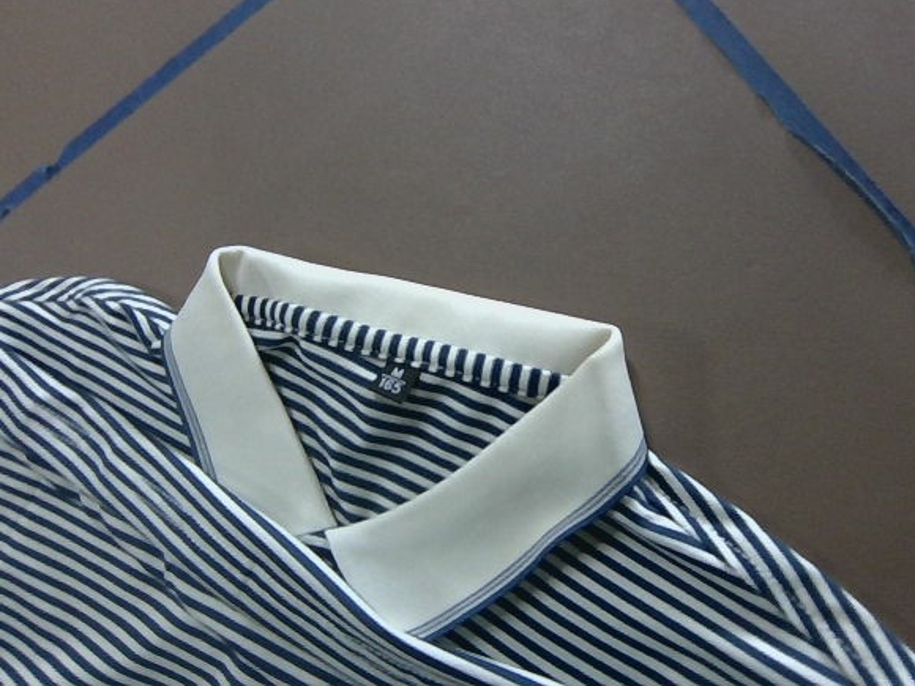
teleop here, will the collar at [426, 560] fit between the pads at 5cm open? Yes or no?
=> No.
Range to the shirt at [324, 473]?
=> 26.5cm.
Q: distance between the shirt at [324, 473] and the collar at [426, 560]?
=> 5.2cm.
